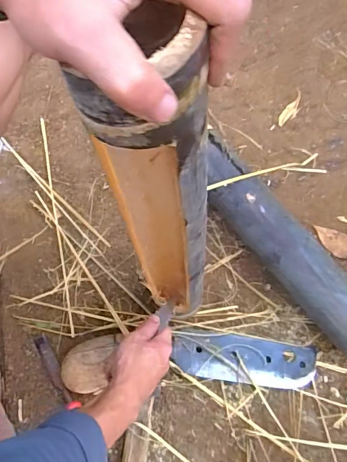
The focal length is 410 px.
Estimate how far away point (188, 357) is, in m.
0.598
